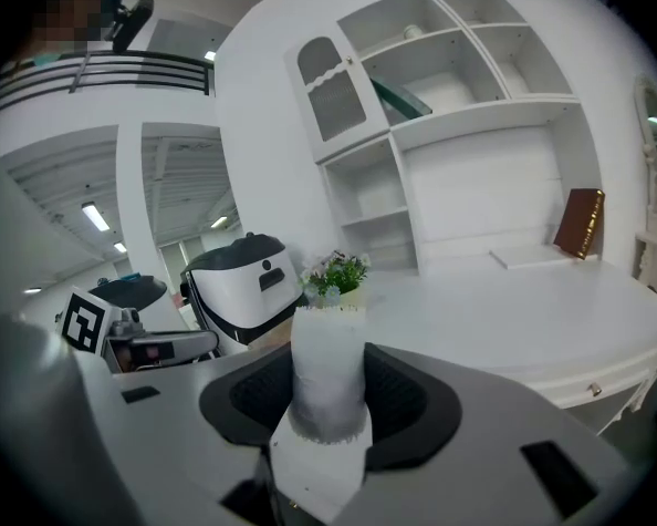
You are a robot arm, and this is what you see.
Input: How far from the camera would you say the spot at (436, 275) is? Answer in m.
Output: About 0.519 m from the camera.
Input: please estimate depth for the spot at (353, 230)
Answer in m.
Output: About 0.714 m.
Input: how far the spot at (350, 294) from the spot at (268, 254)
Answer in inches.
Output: The distance is about 22.2 in.
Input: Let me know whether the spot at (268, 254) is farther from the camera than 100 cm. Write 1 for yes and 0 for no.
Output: 0
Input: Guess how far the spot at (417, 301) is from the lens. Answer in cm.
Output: Looks like 41.2 cm.
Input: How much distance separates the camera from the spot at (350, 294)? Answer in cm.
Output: 41.6 cm or so.
